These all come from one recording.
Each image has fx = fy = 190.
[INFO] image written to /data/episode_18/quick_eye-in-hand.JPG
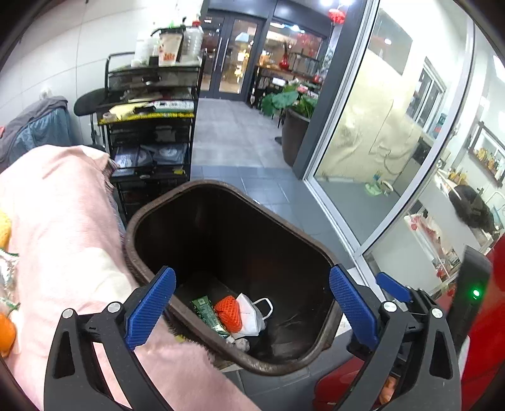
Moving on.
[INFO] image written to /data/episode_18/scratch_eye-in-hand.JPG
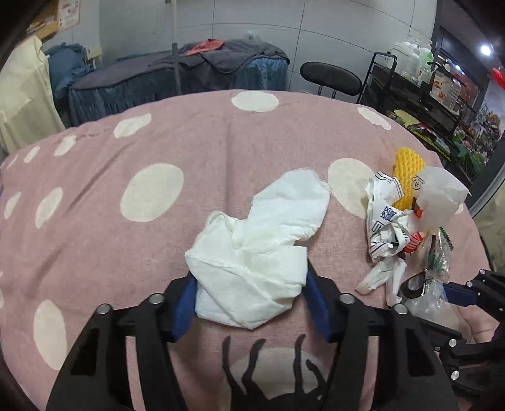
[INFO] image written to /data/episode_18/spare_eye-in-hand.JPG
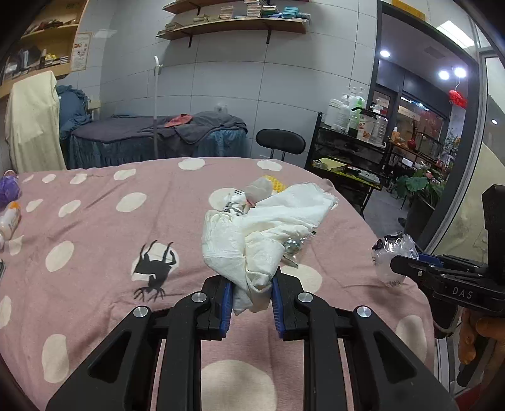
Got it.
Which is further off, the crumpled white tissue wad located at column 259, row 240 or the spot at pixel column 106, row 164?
spot at pixel column 106, row 164

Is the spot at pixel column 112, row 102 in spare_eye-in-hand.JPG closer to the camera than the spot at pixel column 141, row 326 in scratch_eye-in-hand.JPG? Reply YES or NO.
NO

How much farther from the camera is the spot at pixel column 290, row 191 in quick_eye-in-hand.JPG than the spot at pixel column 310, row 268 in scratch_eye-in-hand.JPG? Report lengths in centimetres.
142.1

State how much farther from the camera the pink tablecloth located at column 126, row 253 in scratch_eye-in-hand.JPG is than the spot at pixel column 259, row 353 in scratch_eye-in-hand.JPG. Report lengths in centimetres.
3.8

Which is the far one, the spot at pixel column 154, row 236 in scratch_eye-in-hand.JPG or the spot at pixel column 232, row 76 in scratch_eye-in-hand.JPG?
spot at pixel column 232, row 76 in scratch_eye-in-hand.JPG

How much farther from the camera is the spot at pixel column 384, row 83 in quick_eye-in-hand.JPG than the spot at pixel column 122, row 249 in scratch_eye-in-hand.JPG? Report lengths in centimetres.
92.4

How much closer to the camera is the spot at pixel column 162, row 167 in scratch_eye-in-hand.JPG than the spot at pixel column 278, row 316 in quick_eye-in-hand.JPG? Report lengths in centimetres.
23.9

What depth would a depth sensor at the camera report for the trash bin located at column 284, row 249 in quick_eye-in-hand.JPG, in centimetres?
33.0

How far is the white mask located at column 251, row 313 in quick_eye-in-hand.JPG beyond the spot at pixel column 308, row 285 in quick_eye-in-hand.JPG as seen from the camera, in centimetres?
8.0

